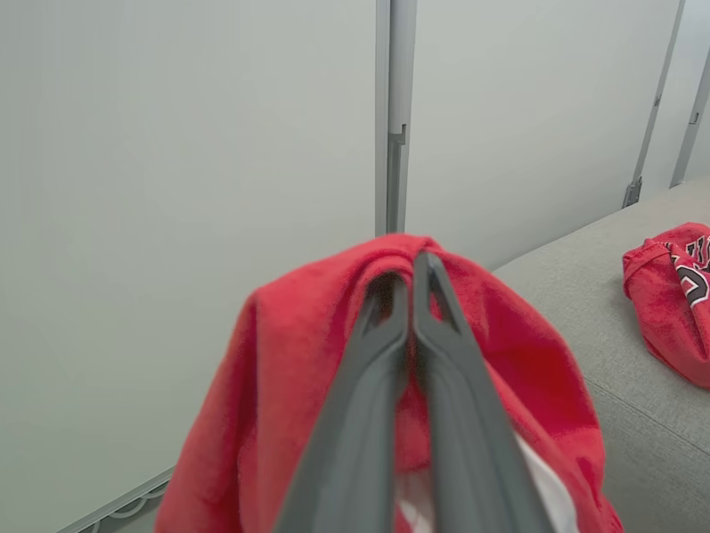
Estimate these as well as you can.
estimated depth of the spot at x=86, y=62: 42 centimetres.
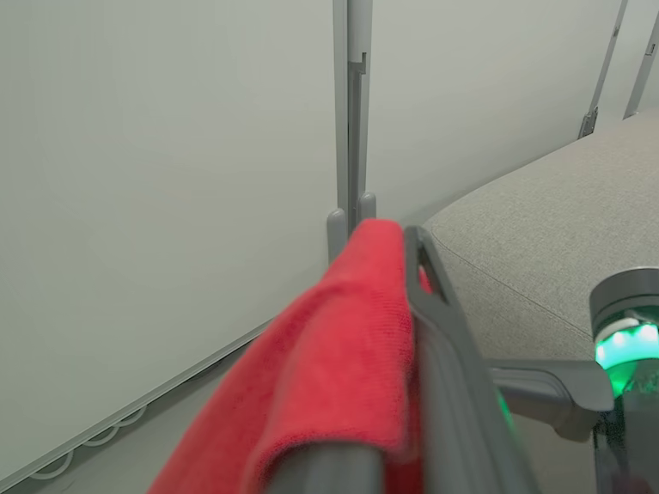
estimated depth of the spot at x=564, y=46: 104 centimetres.
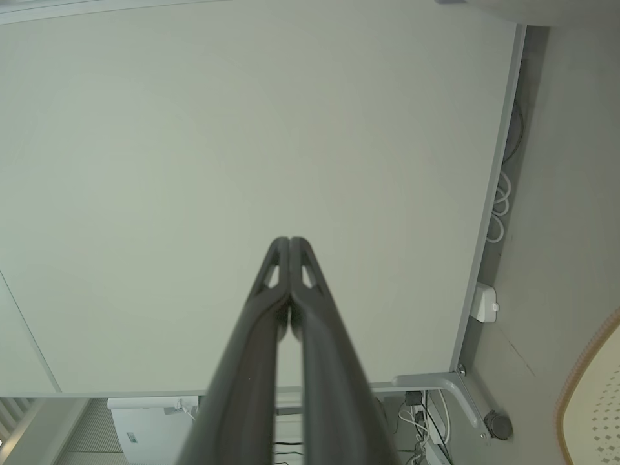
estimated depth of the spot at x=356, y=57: 57 centimetres.
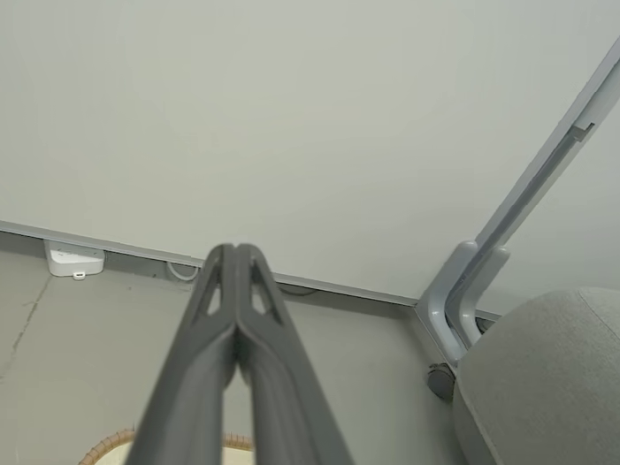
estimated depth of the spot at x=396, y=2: 59 centimetres.
